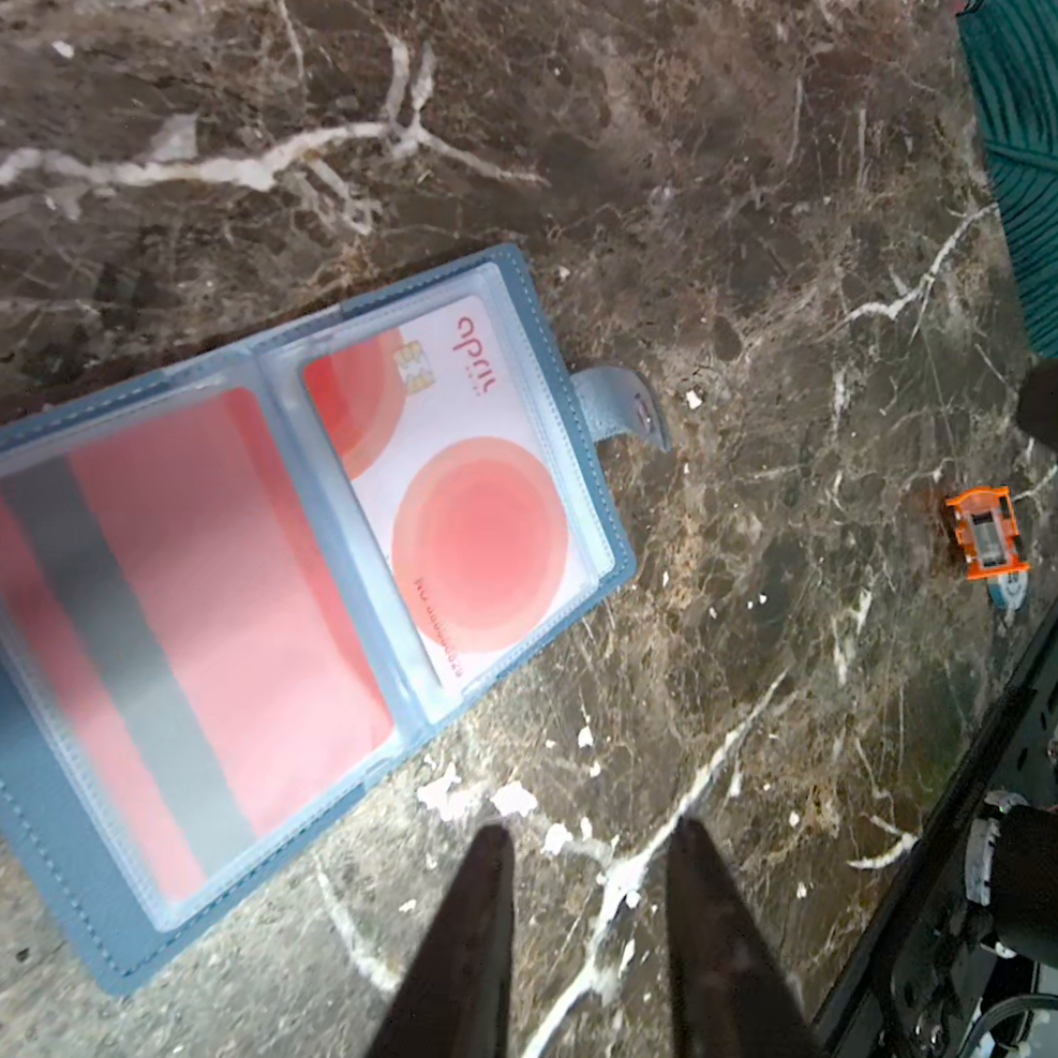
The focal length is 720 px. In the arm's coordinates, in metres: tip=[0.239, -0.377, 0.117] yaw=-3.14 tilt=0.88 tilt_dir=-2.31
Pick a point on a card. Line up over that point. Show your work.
Card: pixel (415, 396)
Spot straight below the gripper: (317, 734)
Error right in the image ≈ 0.020 m
Error up in the image ≈ 0.076 m
Image right, in the arm's axes = (cos(yaw), sin(yaw)) = (cos(-3.14), sin(-3.14)) = (-1.000, -0.002)
Image up, in the arm's axes = (-sin(yaw), cos(yaw)) = (0.002, -1.000)
Move = error right × image right + error up × image up = 0.020 × (-1.000, -0.002) + 0.076 × (0.002, -1.000) = (-0.020, -0.076) m
Goal = tip + move = (0.239, -0.377) + (-0.020, -0.076) = (0.219, -0.453) m
Length of the move = √((-0.020)² + (-0.076)²) = 0.079 m
Already lined up (within 0.02 m)? 0.079 ≥ 0.02, so no
